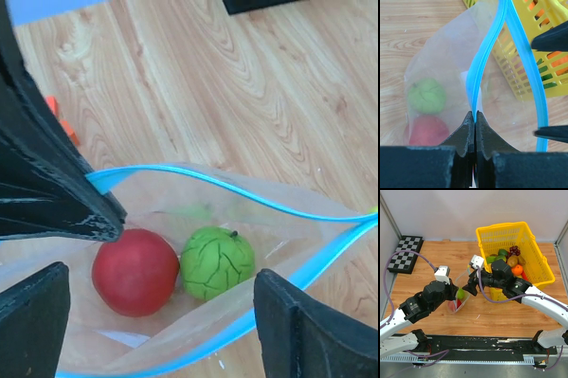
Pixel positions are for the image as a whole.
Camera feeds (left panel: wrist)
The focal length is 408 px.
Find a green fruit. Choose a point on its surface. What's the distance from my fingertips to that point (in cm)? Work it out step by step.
Where the fingertips would meet: pixel (160, 274), depth ≈ 14.9 cm
Green fruit: pixel (215, 262), depth ≈ 35.2 cm
Forward = object depth - fingertip depth = 35.2 - 14.9 = 20.3 cm
Right of the fingertips ≈ 3.9 cm
Down from the fingertips ≈ 1.5 cm
Straight-line distance = sqrt(forward^2 + right^2 + down^2) = sqrt(20.3^2 + 3.9^2 + 1.5^2) = 20.7 cm
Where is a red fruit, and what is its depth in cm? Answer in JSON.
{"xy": [135, 271], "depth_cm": 34.7}
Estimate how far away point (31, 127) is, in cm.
14.3
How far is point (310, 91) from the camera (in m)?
0.507
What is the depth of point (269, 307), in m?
0.122
